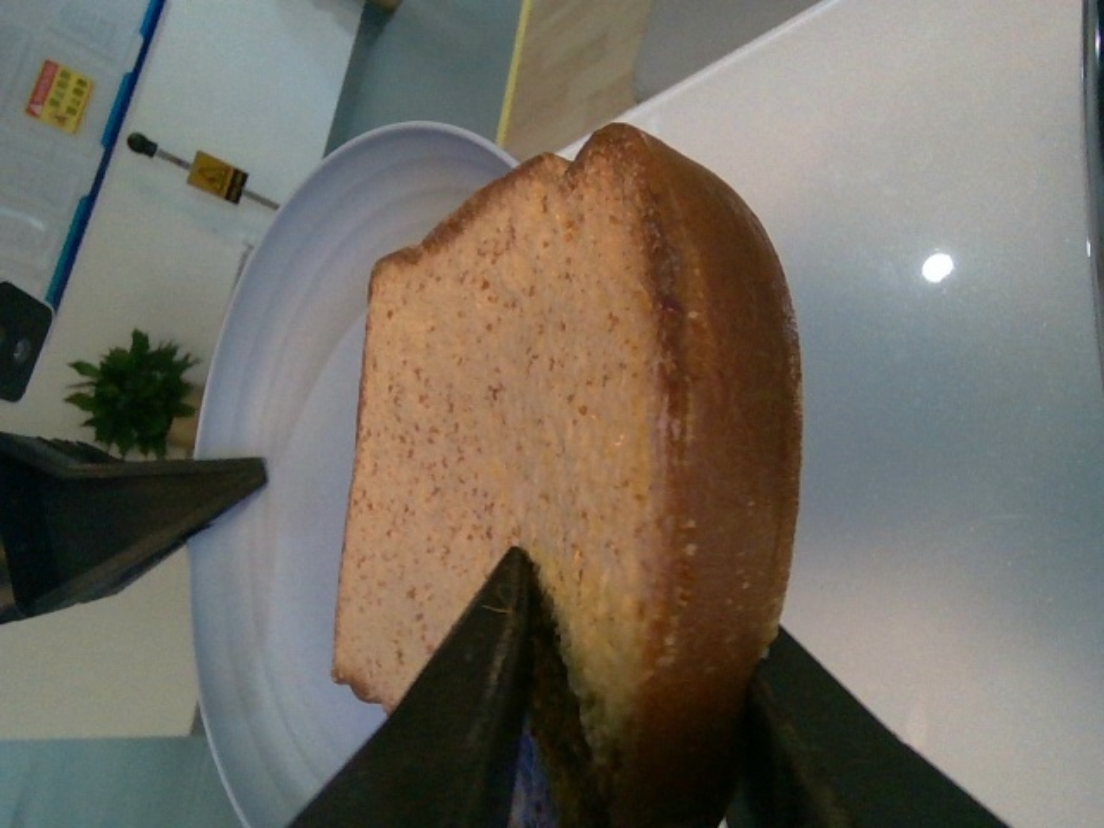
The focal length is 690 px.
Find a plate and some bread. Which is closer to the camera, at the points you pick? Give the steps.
Plate: pixel (285, 520), depth: about 24.5 cm
Bread: pixel (552, 382), depth: about 9.4 cm
Depths: 9.4 < 24.5
Answer: bread
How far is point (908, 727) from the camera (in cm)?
32.8
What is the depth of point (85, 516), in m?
0.212
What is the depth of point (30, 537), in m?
0.200
